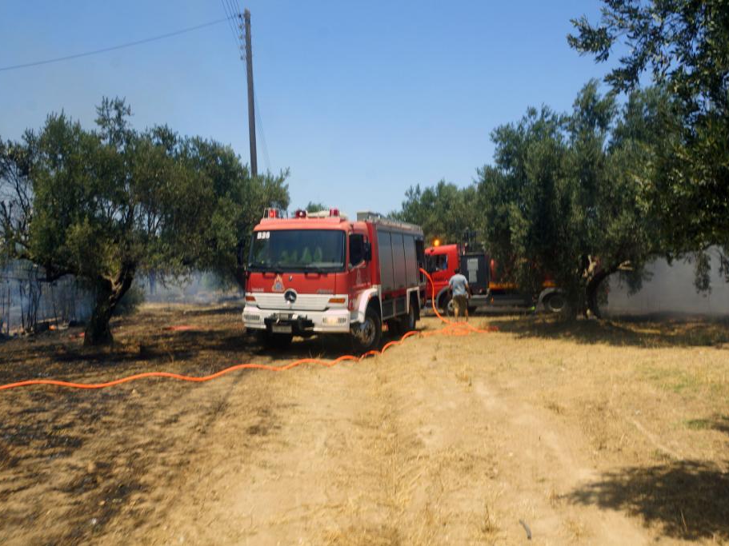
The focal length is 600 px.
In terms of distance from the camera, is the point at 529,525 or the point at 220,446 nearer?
the point at 529,525

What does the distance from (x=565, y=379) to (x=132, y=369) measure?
796cm

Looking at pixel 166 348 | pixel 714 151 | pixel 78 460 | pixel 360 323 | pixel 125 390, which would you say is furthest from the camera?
pixel 166 348

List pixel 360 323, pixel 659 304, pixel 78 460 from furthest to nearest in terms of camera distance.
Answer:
pixel 659 304
pixel 360 323
pixel 78 460

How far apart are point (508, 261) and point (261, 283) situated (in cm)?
868

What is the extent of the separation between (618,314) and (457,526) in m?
23.5

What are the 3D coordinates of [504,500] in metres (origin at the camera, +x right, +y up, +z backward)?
(1.17, -1.91, -5.03)

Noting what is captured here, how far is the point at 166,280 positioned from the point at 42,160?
400 centimetres

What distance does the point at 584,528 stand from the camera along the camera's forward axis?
14.7ft

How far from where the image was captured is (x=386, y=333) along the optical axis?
17907mm

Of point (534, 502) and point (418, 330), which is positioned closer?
point (534, 502)

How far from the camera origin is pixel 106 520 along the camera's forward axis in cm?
447

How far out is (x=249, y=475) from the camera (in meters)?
5.54

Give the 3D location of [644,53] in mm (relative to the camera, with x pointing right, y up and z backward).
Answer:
(2787, 2191, -5993)

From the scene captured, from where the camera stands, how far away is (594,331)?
16.2m

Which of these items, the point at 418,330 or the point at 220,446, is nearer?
the point at 220,446

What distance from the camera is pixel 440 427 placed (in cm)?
708

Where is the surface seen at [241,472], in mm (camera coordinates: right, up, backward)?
(-1167, -1887, -5627)

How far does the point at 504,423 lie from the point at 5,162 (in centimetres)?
1298

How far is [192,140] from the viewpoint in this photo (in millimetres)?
17980

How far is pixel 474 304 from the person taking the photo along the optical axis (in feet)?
76.5

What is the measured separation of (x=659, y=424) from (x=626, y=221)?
8515 millimetres

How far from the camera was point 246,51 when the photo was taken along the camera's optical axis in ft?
70.5
